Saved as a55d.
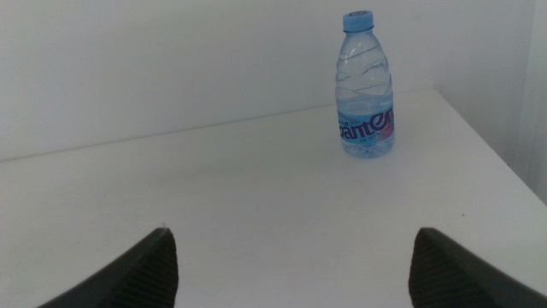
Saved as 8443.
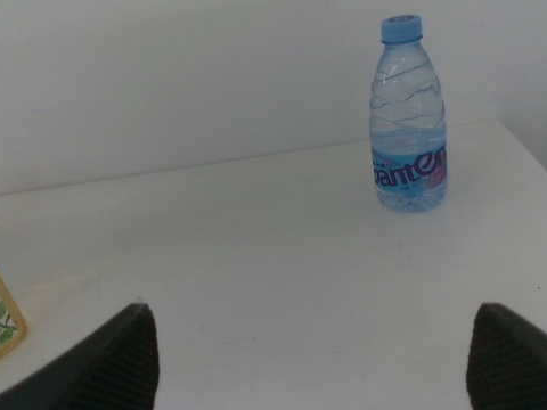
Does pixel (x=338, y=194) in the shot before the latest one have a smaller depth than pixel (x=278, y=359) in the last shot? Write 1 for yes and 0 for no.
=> 0
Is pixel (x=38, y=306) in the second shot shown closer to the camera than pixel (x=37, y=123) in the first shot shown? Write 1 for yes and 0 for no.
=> 1
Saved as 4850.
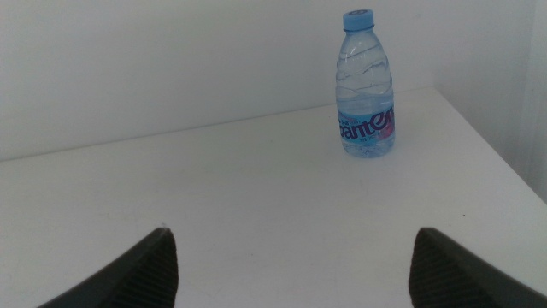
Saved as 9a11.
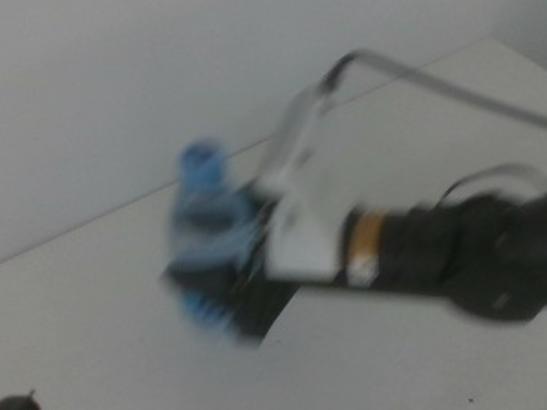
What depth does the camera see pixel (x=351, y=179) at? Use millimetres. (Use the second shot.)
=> approximately 545mm
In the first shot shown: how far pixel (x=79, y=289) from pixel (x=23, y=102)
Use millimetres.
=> approximately 661mm
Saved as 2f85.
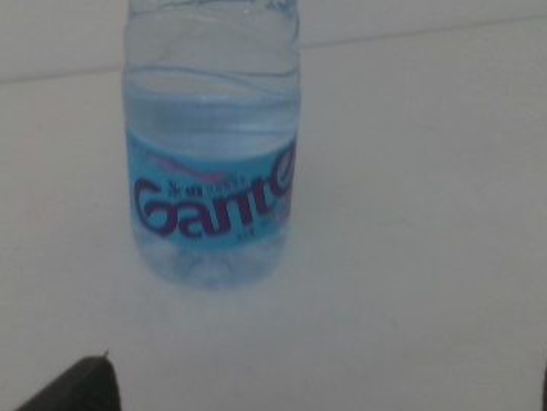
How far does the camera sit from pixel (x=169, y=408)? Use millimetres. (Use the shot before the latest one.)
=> approximately 616mm
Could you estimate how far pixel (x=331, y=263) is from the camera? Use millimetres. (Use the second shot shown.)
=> approximately 419mm
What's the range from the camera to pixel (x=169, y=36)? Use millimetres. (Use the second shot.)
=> approximately 565mm
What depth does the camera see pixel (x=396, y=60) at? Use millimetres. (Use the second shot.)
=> approximately 416mm
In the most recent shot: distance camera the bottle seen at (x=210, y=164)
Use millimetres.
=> approximately 241mm
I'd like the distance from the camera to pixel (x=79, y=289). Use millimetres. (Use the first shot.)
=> approximately 81mm
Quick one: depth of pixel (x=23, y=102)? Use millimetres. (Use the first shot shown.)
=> approximately 627mm
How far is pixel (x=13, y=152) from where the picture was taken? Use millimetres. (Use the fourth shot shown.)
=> approximately 666mm
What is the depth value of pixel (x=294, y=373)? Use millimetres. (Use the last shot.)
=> approximately 244mm
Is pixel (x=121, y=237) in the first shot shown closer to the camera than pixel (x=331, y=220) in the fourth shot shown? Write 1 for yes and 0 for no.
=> 1
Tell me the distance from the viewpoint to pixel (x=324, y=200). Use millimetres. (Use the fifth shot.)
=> approximately 339mm
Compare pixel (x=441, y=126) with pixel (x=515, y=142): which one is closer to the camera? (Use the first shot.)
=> pixel (x=441, y=126)
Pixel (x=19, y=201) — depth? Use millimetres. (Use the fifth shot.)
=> approximately 322mm
